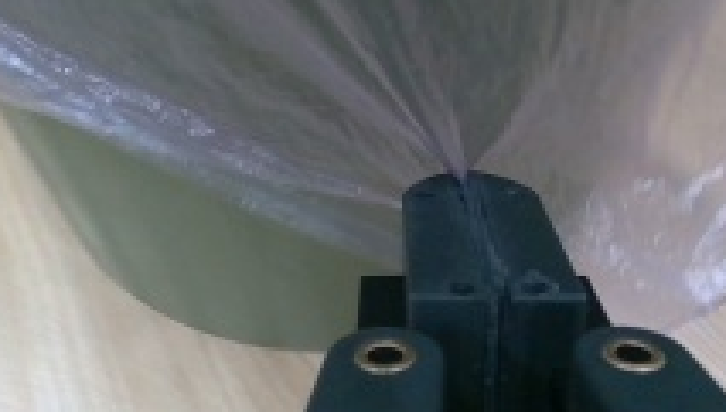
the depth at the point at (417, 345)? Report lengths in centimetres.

7.1 centimetres

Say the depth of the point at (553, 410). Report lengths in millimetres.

79 millimetres

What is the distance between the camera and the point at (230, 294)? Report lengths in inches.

6.9 inches

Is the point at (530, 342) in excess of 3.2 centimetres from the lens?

yes

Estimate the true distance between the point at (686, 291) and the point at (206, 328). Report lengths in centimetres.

12.0 centimetres

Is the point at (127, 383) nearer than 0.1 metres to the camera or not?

no

